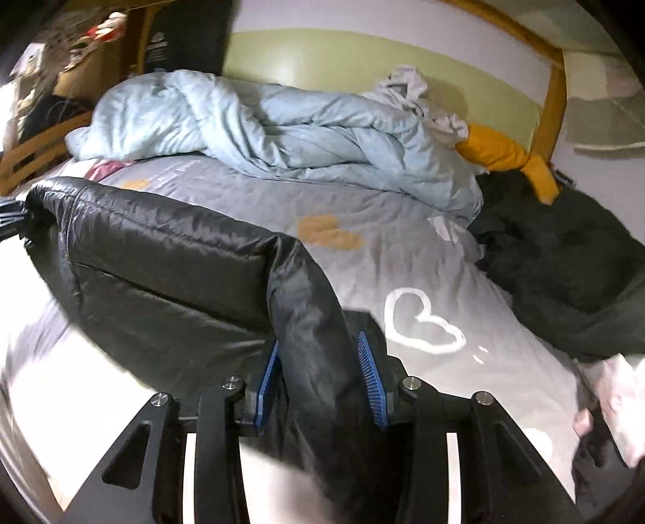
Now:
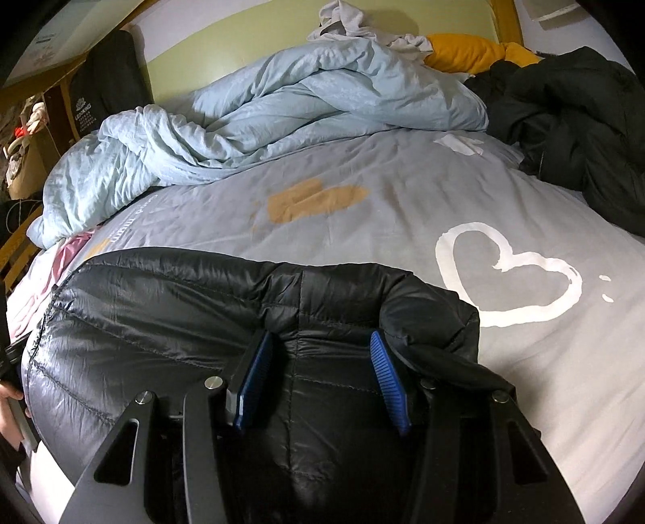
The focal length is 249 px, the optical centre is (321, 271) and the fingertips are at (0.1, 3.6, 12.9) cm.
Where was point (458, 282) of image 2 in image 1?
[391, 316]
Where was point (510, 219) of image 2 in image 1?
[441, 295]
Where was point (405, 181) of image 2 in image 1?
[390, 245]
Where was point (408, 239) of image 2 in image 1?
[375, 285]
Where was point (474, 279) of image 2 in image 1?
[399, 318]
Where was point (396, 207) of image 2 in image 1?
[377, 262]
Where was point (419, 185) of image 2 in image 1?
[397, 252]
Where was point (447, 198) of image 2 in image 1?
[410, 269]
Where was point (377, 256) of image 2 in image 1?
[355, 287]
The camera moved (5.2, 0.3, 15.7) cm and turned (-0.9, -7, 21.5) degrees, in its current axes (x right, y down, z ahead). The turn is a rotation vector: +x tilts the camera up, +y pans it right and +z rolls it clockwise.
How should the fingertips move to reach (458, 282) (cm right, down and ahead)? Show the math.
In image 1: (391, 316)
Lens distortion: too large to triangulate
Depth ≈ 15.6 cm
Right of the camera ≈ 9.6 cm
Down from the camera ≈ 0.8 cm
Offset = (right, down, depth) − fingertips = (9.6, 0.8, 15.6) − (0.1, 3.6, 12.9) = (9.5, -2.8, 2.7) cm
Between the fingers? no
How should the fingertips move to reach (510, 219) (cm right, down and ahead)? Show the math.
In image 1: (441, 295)
Lens distortion: too large to triangulate
Depth ≈ 18.9 cm
Right of the camera ≈ 18.6 cm
Down from the camera ≈ -5.1 cm
Offset = (right, down, depth) − fingertips = (18.6, -5.1, 18.9) − (0.1, 3.6, 12.9) = (18.5, -8.7, 6.0) cm
Between the fingers? no
